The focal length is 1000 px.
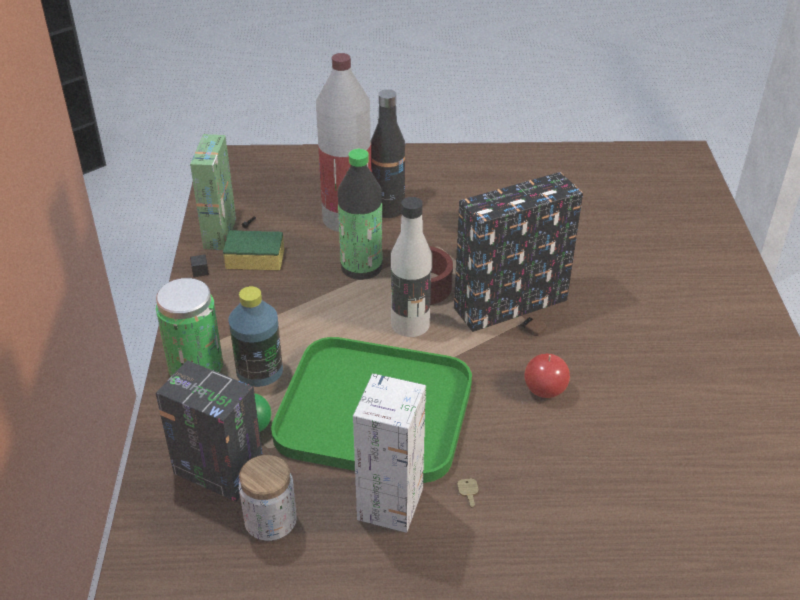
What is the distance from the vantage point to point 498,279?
150.2 cm

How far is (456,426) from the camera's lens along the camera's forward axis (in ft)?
4.511

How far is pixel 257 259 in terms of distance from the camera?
1647 millimetres

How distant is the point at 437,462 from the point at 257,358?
29.6 cm

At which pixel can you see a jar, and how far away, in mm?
(267, 497), 1199 mm

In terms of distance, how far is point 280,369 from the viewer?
1.470 metres

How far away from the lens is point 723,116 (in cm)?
343.1

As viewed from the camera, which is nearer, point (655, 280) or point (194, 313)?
point (194, 313)

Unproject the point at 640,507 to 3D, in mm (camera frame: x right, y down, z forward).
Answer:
(312, 269, 1298)

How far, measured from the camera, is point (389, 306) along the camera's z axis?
1595mm

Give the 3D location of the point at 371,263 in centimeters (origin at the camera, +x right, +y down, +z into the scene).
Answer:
(-4.6, -5.9, 162.8)

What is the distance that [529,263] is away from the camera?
1511mm

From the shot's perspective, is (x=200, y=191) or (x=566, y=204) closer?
(x=566, y=204)

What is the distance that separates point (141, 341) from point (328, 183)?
108.1 cm

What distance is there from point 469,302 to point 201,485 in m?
0.486

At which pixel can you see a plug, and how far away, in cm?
[534,326], 154.4 cm

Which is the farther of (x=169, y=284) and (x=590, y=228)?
(x=590, y=228)

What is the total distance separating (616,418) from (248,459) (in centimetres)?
51.8

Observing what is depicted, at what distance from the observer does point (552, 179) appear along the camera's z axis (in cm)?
149.4
